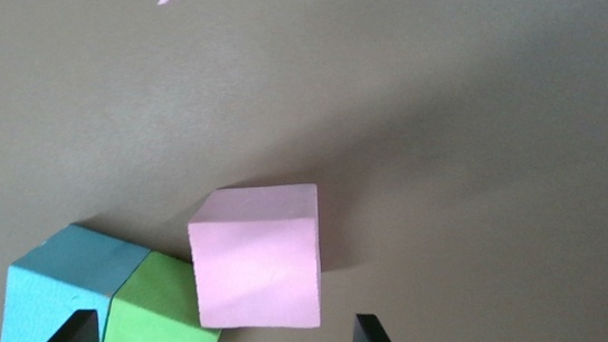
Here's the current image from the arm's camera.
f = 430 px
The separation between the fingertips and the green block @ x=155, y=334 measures 0.086 meters.
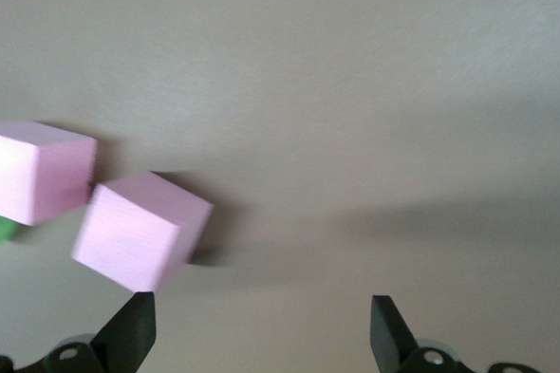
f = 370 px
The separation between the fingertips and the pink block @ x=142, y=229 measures 0.119 meters.
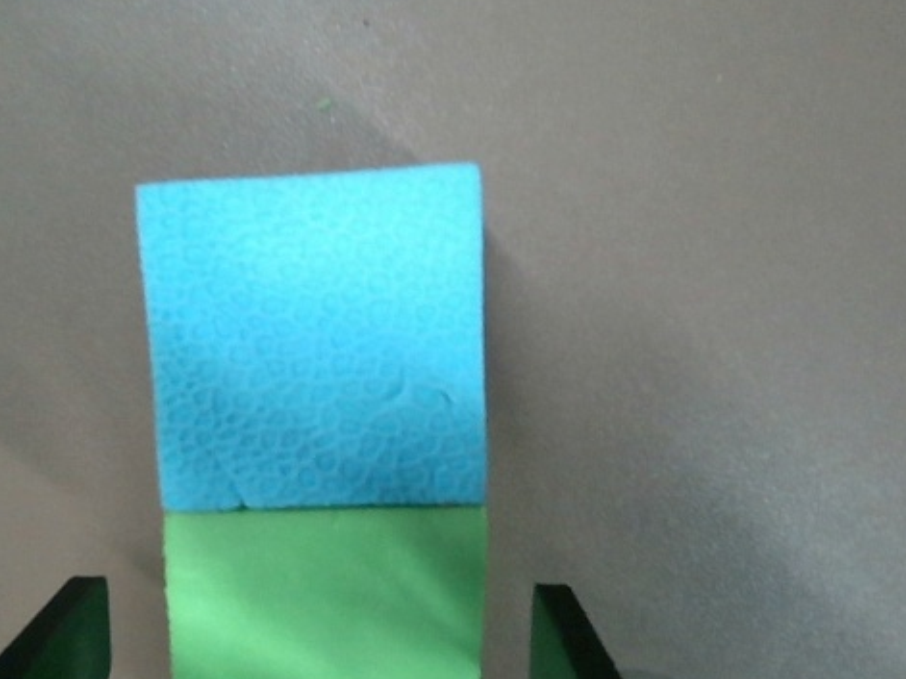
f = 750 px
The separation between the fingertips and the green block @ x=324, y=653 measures 0.026 meters.
